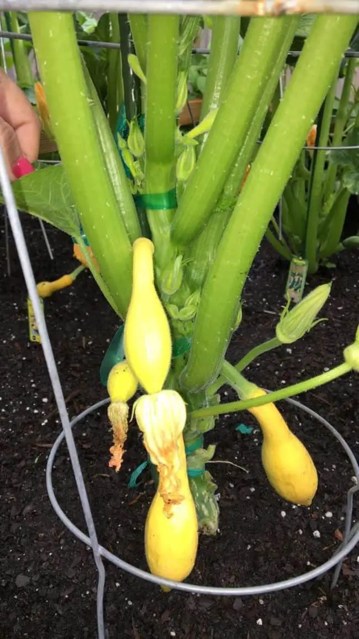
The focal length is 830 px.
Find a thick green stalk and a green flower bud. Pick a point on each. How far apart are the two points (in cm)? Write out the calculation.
Thick green stalk: pixel (262, 197), depth ≈ 66.0 cm
Green flower bud: pixel (301, 315), depth ≈ 75.1 cm
Gap in the image plane ≈ 10.3 cm
Depth gap = 75.1 - 66.0 = 9.1 cm
Total distance = √(gap in the image plane² + depth gap²) = √(10.3² + 9.1²) = 13.7 cm
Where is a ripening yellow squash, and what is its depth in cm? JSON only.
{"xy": [147, 323], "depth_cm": 63.0}
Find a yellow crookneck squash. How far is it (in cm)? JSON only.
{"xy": [170, 487], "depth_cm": 66.6}
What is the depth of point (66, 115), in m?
0.634
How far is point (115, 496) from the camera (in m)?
1.121
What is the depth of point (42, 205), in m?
0.775
